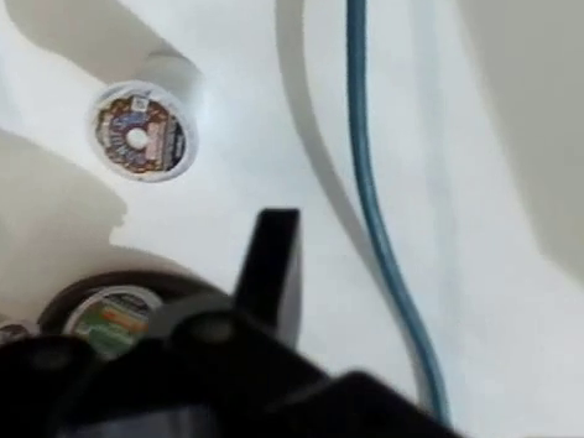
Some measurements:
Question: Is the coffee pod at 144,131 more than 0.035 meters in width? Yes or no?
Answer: yes

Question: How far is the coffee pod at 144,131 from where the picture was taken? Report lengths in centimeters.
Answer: 38.0 centimeters

